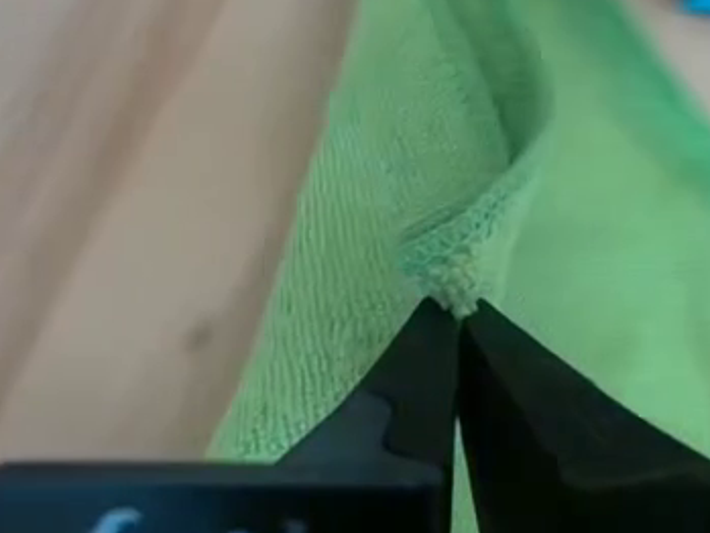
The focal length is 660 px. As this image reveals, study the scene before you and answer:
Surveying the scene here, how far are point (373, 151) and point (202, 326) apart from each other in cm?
6.1

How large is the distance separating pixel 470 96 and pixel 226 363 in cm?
9.9

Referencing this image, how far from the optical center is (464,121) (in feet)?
0.596

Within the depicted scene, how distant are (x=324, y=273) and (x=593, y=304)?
8.5cm

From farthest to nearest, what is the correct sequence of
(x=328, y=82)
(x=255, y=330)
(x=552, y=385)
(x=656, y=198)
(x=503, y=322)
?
(x=656, y=198) → (x=328, y=82) → (x=255, y=330) → (x=503, y=322) → (x=552, y=385)

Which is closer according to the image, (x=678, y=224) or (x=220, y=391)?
(x=220, y=391)

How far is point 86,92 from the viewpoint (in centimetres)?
14.9

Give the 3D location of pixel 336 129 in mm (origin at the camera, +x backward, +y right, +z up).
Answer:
(-170, -4, 35)

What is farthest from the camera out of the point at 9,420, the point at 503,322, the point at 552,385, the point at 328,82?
the point at 328,82

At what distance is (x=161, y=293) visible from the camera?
0.476 feet

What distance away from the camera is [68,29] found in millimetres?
151

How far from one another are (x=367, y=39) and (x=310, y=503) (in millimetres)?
163

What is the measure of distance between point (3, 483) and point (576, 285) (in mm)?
176

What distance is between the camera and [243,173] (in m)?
0.159

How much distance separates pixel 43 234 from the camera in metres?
0.139

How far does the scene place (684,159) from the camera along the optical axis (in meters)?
0.224

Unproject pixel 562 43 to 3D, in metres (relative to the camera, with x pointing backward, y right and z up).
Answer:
(-0.214, 0.069, 0.074)

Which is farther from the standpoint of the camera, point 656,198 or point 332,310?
point 656,198

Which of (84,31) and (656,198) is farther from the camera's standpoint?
(656,198)

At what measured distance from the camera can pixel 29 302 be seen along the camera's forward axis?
135 millimetres

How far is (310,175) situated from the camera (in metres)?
0.165

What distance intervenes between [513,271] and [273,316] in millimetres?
70

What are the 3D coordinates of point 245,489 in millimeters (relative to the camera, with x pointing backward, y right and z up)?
(-36, -6, -12)
